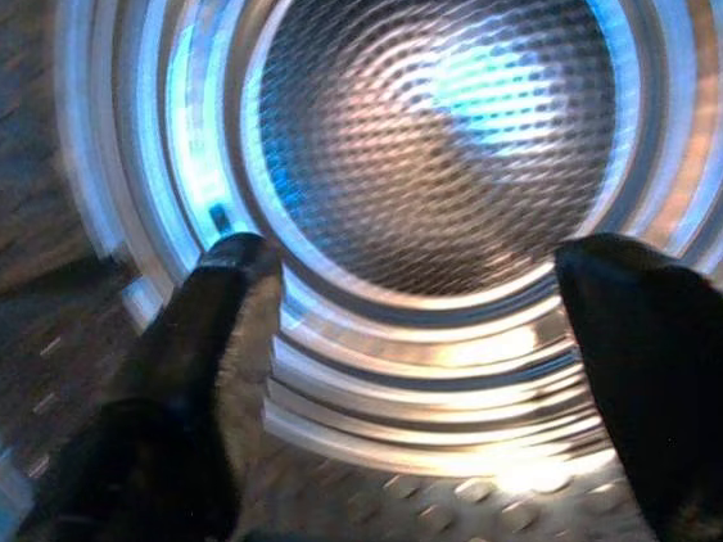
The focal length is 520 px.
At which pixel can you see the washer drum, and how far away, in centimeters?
(437,131), 43.8 centimeters

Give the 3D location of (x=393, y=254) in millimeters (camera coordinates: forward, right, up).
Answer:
(479, 29, 15)

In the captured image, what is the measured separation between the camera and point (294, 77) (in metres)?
0.45

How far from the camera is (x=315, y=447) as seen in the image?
44.2 cm

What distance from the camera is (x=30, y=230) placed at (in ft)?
1.31

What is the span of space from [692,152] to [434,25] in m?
0.22

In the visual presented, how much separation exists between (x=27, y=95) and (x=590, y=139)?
44.5 cm

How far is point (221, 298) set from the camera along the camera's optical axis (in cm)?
7.2

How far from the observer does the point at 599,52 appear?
403 millimetres

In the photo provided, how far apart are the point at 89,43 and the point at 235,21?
117 mm

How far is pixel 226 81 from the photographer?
1.471 feet

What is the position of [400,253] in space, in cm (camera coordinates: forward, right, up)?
(47.7, 3.5, 1.6)

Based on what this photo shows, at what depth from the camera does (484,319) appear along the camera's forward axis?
0.47 metres

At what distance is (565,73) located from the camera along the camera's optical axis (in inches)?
16.18

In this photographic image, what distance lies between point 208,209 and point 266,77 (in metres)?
0.13
